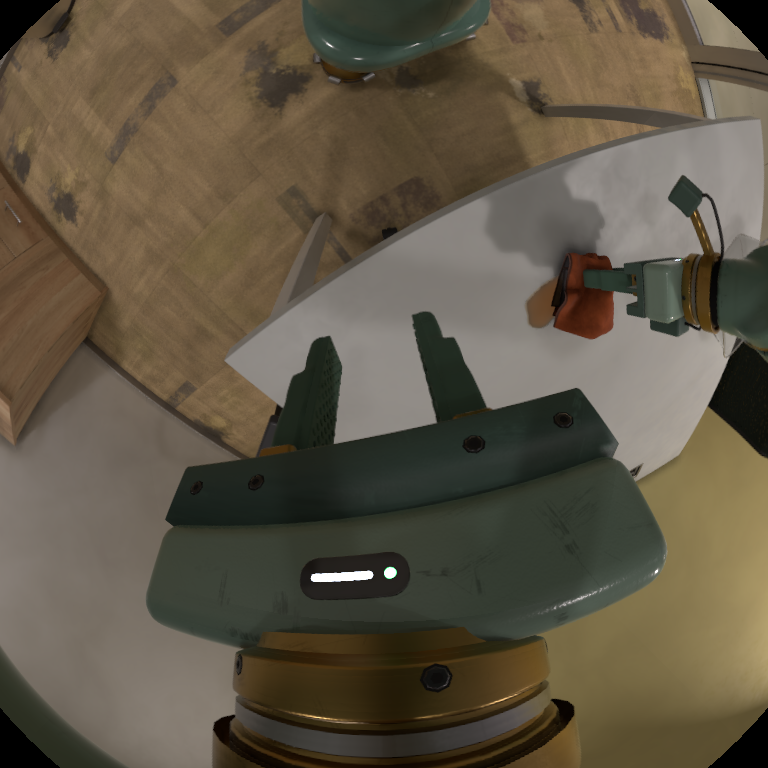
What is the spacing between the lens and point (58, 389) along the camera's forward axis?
2.753 feet

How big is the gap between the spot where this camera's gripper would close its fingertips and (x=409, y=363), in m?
0.24

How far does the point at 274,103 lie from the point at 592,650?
2.19 meters

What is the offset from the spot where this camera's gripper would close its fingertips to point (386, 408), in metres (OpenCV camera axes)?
(0.008, 0.057, 0.291)

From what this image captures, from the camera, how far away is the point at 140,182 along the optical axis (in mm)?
664

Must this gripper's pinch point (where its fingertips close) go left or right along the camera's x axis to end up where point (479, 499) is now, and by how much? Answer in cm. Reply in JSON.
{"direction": "right", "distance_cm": 2.1}

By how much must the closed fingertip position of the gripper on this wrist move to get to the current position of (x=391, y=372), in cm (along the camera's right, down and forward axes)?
(1.4, 0.7, 24.2)

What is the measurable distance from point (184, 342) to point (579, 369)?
1.47 m

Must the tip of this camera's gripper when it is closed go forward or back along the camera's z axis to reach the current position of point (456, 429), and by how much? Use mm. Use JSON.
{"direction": "back", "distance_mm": 87}

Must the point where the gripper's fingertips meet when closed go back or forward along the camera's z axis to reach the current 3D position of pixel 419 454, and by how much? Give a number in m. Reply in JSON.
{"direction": "back", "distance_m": 0.090}

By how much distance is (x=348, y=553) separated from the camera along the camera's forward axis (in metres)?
0.05

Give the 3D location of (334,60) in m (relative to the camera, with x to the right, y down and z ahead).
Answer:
(-0.113, -0.736, 0.397)

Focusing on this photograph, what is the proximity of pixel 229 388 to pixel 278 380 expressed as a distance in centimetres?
122.0

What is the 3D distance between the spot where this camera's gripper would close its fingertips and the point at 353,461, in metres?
0.10

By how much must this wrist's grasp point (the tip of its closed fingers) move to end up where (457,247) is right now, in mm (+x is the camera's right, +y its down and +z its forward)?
(78, -116, 127)

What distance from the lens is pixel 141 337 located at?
1130 millimetres

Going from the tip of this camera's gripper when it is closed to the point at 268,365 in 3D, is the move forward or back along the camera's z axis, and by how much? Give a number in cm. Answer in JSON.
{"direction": "forward", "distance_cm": 21.6}

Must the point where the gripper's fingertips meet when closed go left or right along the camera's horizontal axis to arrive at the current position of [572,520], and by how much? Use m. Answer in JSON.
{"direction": "right", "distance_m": 0.035}

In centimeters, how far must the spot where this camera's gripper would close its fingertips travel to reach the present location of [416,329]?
2.8

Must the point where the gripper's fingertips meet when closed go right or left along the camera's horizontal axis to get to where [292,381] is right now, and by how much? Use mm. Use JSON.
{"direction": "left", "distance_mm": 33}
